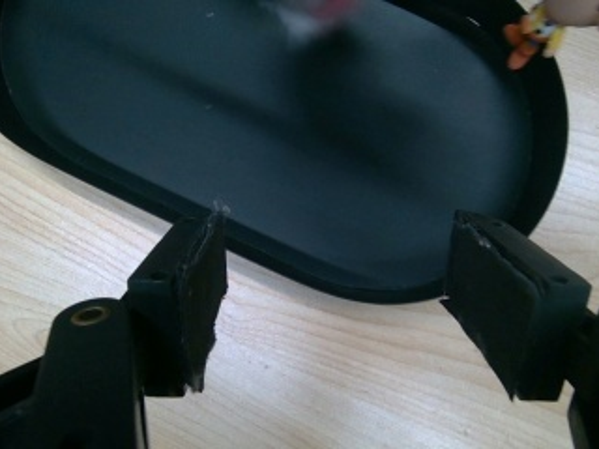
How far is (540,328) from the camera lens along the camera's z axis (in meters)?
0.069

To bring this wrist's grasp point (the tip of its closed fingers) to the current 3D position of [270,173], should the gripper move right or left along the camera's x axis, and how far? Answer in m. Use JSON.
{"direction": "left", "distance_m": 0.024}

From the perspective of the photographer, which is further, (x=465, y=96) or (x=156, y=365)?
(x=465, y=96)

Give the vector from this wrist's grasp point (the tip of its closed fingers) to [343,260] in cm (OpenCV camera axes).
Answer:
(1.3, 1.2, 9.4)

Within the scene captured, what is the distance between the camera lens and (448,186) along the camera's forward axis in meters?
0.201

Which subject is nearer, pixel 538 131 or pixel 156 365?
pixel 156 365

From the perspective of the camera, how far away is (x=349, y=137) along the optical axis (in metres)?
0.205

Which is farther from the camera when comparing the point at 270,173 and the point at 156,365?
the point at 270,173

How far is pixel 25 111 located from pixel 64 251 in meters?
0.080

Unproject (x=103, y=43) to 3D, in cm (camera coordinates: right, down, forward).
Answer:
(-10.4, -9.7, 21.7)

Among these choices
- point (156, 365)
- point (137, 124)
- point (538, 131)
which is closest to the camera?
point (156, 365)

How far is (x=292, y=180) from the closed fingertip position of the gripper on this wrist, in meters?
0.101

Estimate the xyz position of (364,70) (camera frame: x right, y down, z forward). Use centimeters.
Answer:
(3.3, -7.8, 20.4)

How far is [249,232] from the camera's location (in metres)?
0.210

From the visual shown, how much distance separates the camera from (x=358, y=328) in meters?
0.207

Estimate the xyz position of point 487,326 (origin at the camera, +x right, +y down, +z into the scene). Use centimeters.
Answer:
(3.8, 2.1, 8.3)

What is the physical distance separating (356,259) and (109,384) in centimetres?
16.3

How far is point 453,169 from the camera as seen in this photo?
0.659 feet

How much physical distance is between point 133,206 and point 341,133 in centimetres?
11.6

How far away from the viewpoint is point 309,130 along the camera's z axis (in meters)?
0.207

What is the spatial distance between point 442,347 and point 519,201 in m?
0.081

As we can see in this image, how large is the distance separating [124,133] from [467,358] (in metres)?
0.211

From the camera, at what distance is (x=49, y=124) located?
0.725ft

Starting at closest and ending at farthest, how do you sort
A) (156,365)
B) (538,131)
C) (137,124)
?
(156,365) → (538,131) → (137,124)

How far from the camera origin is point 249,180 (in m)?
0.210

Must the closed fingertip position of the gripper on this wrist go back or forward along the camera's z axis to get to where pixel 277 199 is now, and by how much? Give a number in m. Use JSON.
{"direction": "forward", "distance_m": 0.096}

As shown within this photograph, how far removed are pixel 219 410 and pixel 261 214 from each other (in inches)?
4.16
